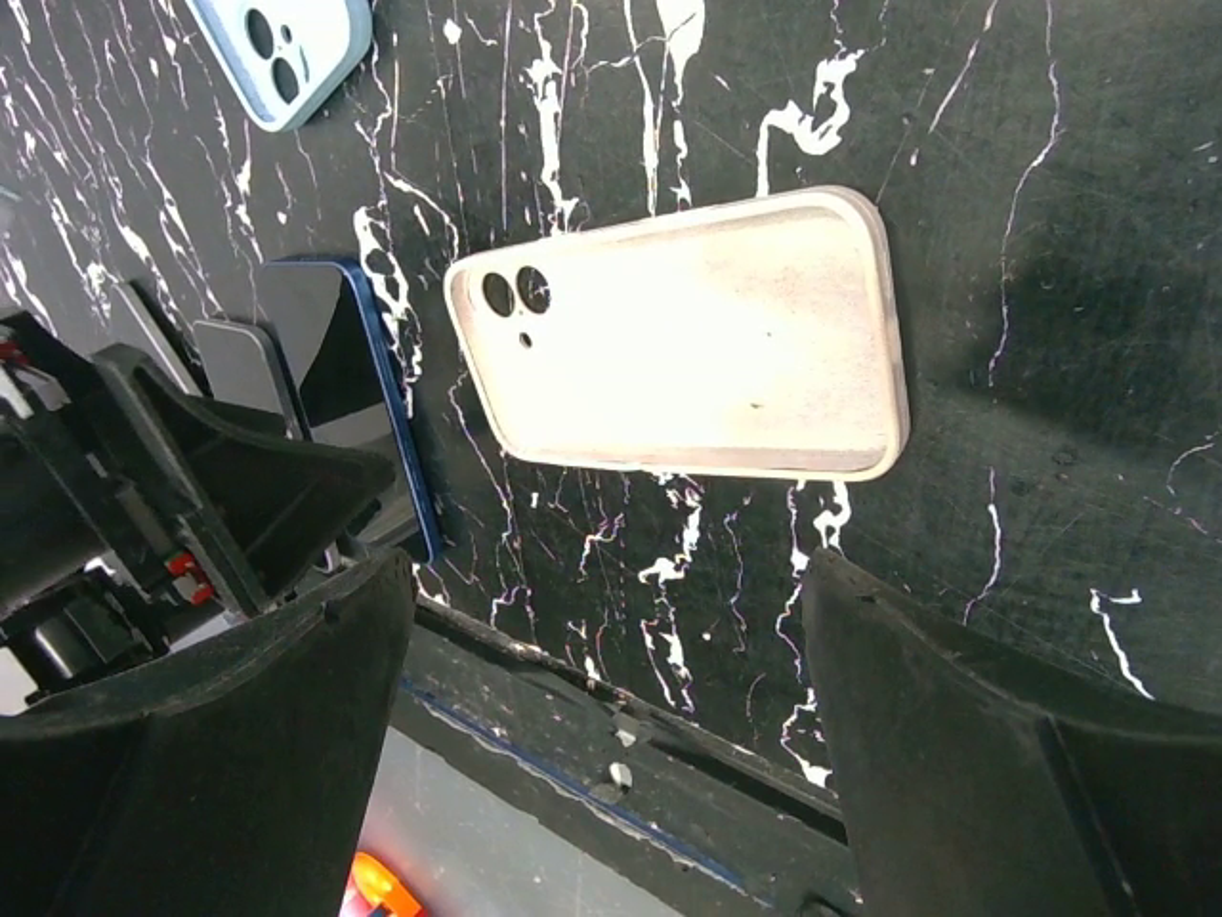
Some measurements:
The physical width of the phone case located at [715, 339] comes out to 7.7 centimetres.
